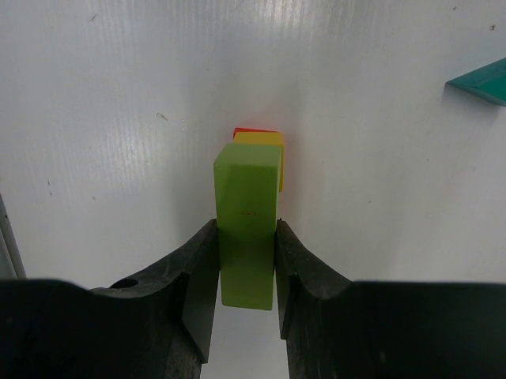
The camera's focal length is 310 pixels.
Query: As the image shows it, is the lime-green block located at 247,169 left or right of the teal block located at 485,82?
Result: Left.
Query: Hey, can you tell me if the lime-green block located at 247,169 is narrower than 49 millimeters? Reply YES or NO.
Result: YES.
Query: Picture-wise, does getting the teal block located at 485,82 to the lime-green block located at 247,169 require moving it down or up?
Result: Down.
